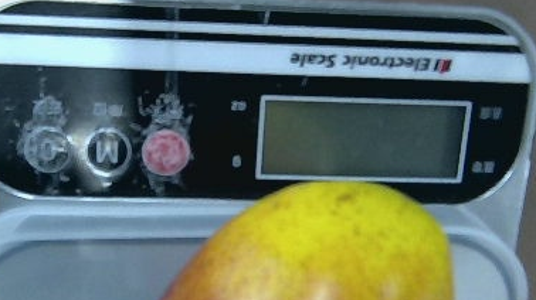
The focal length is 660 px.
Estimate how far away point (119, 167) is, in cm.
16.3
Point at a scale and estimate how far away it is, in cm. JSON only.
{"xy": [125, 119], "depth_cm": 16.1}
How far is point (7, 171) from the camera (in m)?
0.161
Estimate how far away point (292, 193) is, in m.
0.136
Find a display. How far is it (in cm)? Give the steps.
Position in the image: (396, 140)
Opposite edges: (260, 137), (466, 142)
Size in pixels = √((466 − 260)² + (142 − 137)²) = 206 px
True size ≈ 5.4 cm
Depth = focal length × true size / size in pixels = 660 × 5.4 / 206 = 17.3 cm
